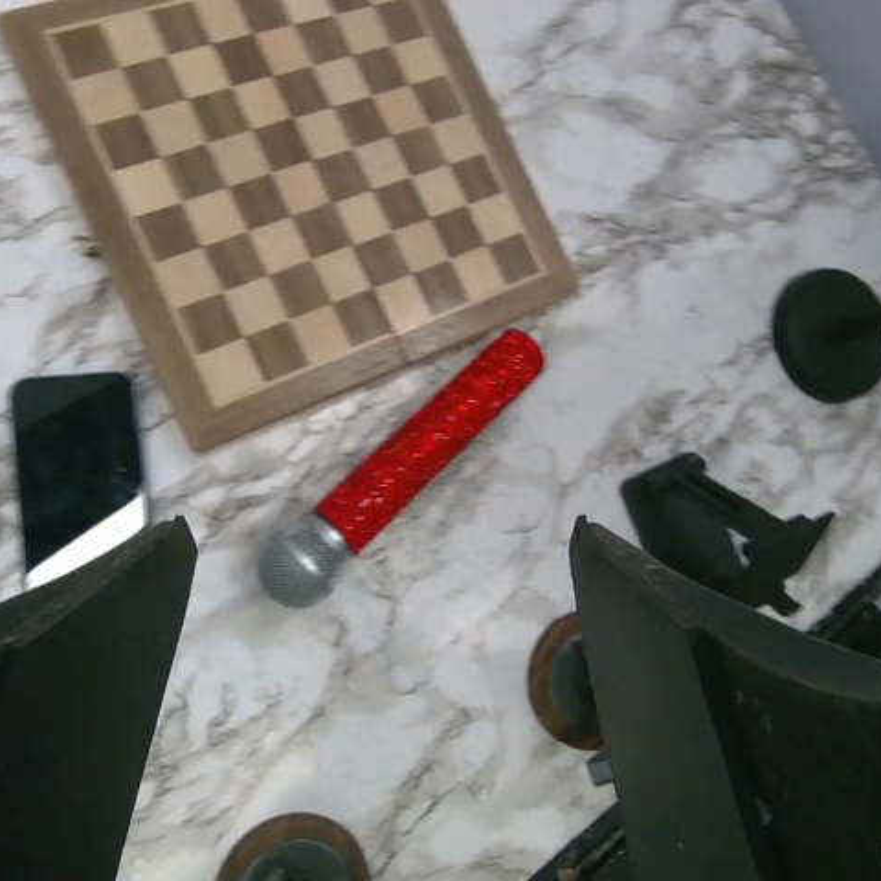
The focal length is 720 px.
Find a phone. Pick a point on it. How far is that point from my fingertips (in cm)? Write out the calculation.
Where the fingertips would meet: at (379, 540), depth ≈ 14.9 cm
Phone: at (78, 439), depth ≈ 42.3 cm
Forward = object depth − fingertip depth = 42.3 − 14.9 = 27.4 cm
Right of the fingertips ≈ -19.0 cm
Down from the fingertips ≈ -2.4 cm
Distance = √(forward² + right² + down²) = √(27.4² + (-19.0)² + (-2.4)²) = 33.4 cm
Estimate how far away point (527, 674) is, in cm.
48.4
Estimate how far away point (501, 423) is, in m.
0.503
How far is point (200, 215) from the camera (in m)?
0.440
